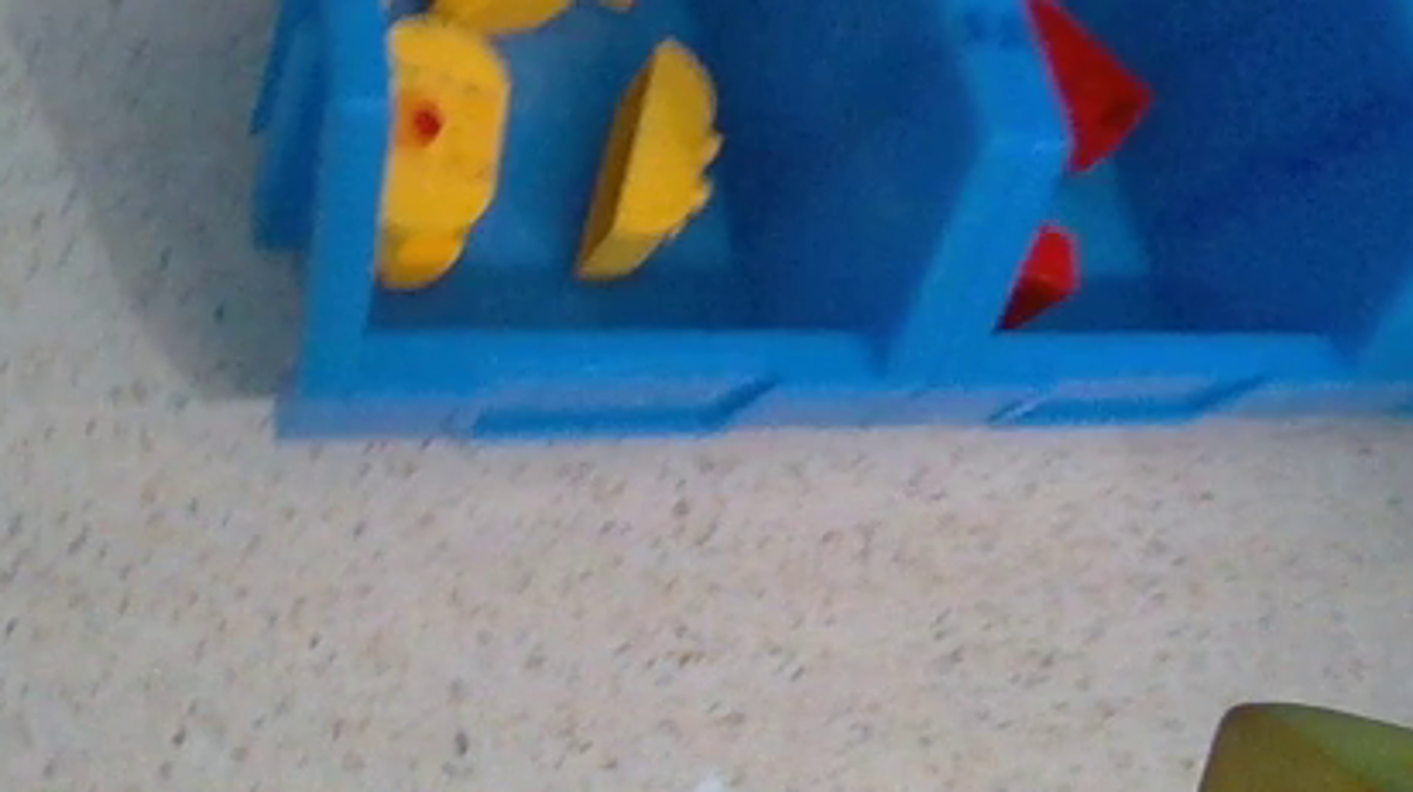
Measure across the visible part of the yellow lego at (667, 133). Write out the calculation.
True span ≈ 6.5 cm
Edge pixels: (630, 274), (690, 52)
Apparent span = √((690 − 630)² + (274 − 52)²) = 230 px
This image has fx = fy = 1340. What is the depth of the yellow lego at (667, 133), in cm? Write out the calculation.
Depth = focal length × true span / apparent span = 1340 × 6.5 / 230 = 37.9 cm
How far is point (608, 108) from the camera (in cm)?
39.8
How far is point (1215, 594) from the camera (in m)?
0.394
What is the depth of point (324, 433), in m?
0.306
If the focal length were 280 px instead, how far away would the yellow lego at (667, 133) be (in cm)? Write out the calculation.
Depth = focal length × true span / apparent span = 280 × 6.5 / 230 = 7.9 cm
